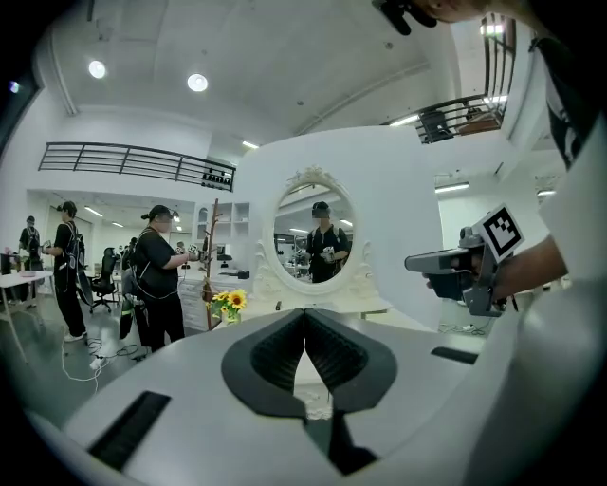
Say whether the spot at pixel (326,122) is located less than 2.9 meters from the camera that shot this.
A) No B) Yes
-> A
Please determine whether the spot at pixel (384,128) is closer to the camera than the spot at pixel (293,111).
A) Yes B) No
-> A
Depth comparison between the spot at pixel (204,137) and the spot at pixel (225,233): which is farther?
A) the spot at pixel (204,137) B) the spot at pixel (225,233)
-> A
Tell me the distance from the viewpoint to the spot at pixel (257,225).
A) 0.23 meters B) 2.13 meters C) 1.02 meters D) 0.49 meters
-> B
